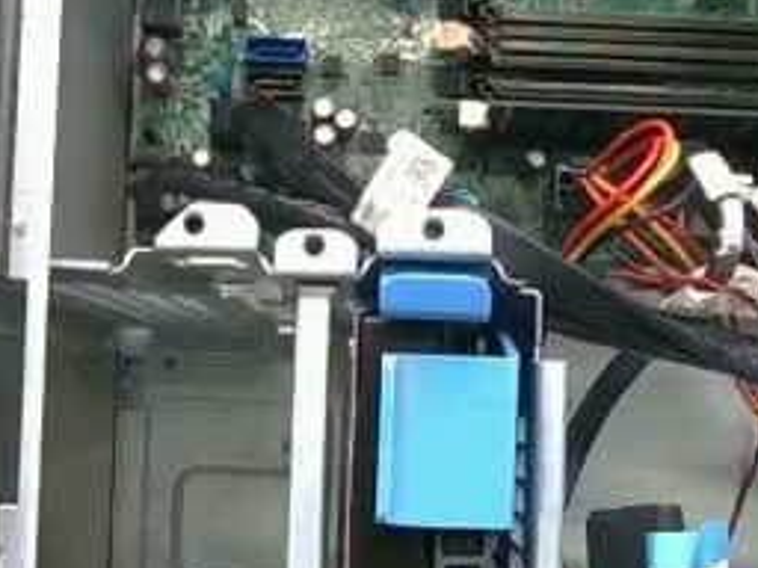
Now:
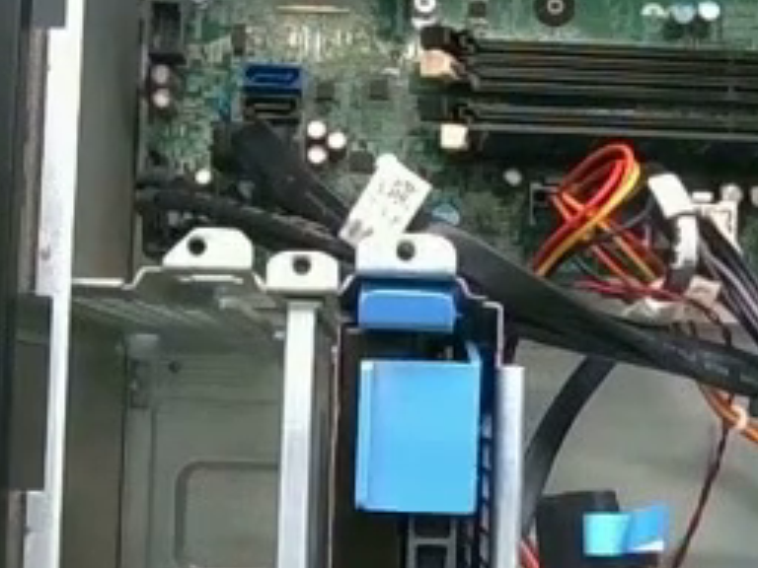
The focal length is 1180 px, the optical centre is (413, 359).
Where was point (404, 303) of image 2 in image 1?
[432, 288]
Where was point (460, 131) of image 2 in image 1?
[480, 108]
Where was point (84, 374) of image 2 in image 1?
[70, 372]
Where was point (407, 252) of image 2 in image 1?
[435, 231]
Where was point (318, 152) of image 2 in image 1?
[325, 131]
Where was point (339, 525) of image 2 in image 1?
[356, 536]
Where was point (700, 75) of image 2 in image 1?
[738, 49]
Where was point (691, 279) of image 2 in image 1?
[735, 268]
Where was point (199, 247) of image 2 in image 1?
[197, 224]
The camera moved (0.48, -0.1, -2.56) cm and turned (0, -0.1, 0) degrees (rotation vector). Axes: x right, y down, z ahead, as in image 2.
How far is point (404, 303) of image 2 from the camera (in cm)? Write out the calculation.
In image 1: (432, 288)
Lens distortion: small
Without the rotation = (432, 288) rotated by (0, 0.1, 0) degrees = (434, 288)
Shift in x = 434 - 404 = 30 px
Pixels from centre = 434 - 413 = 21 px
Depth = (focal length * move right - pixels from centre * move ahead) / shift = (1180 * 0.48 - 21 * (-2.56)) / 30 = (566.4 - (-53.76)) / 30 = 620.16 / 30 = 20.7 cm
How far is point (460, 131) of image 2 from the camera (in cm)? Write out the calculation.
In image 1: (480, 108)
Lens distortion: small
Without the rotation = (480, 108) rotated by (0, 0.1, 0) degrees = (482, 108)
Shift in y = 108 - 131 = -23 px
Pixels from centre = 108 - 359 = -251 px
Depth = (focal length * move down - pixels from centre * move ahead) / shift = (1180 * (-0.1) - (-251) * (-2.56)) / (-23) = (-118 - 642.56) / (-23) = -760.56 / (-23) = 33.1 cm
